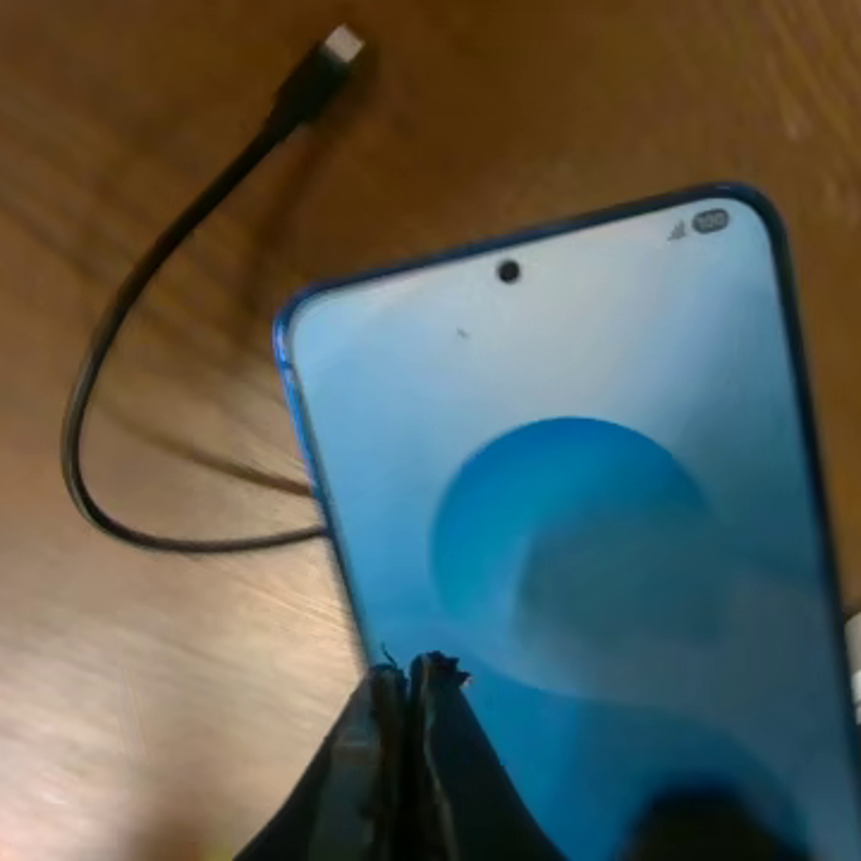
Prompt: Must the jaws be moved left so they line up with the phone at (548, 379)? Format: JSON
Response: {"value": false}

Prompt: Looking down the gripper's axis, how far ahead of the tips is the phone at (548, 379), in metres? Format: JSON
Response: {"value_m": 0.037}

